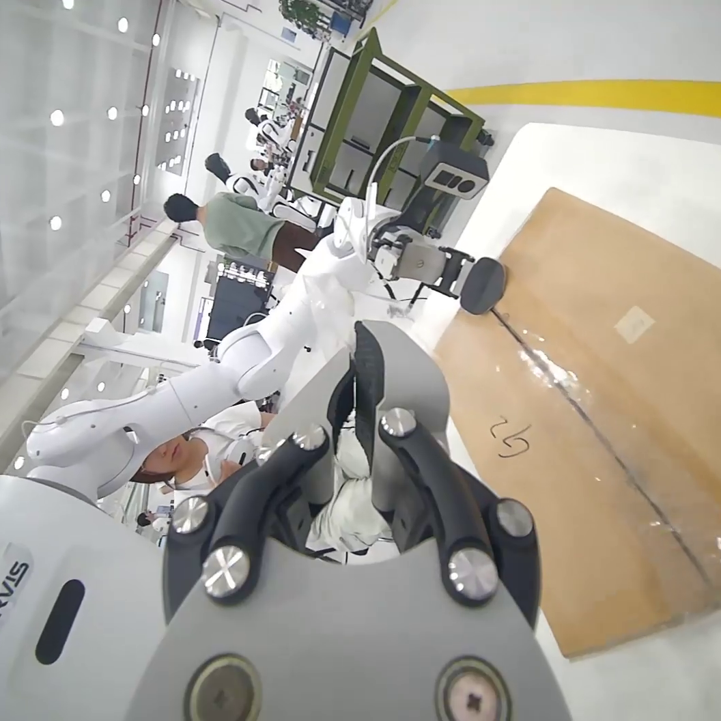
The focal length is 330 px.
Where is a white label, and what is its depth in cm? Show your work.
Pixel: (635, 321)
Edge pixels: (622, 336), (645, 313)
Apparent size = sqrt((645 - 622)^2 + (336 - 313)^2) = 33 px
Actual size ≈ 2.0 cm
Distance = focal length * actual size / apparent size = 330 * 2.0 / 33 = 20.0 cm
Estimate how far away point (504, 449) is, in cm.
29.2
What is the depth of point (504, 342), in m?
0.310
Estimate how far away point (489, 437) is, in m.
0.311
